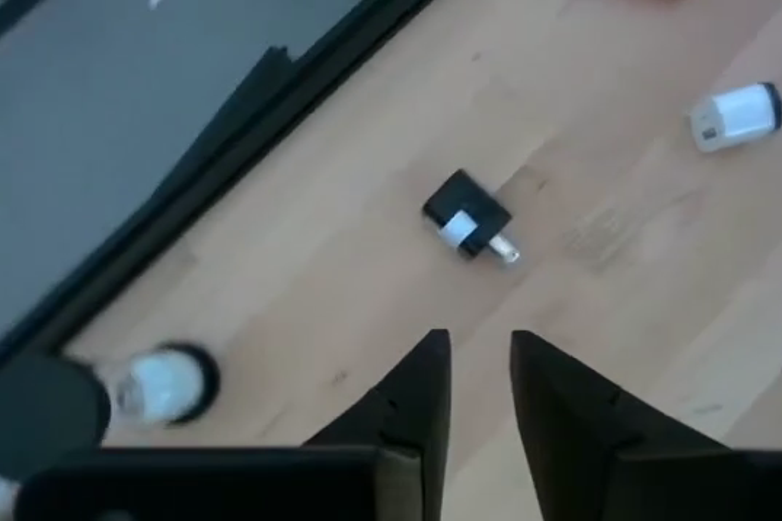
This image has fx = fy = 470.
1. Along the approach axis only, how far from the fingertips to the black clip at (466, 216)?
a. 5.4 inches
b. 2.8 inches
a
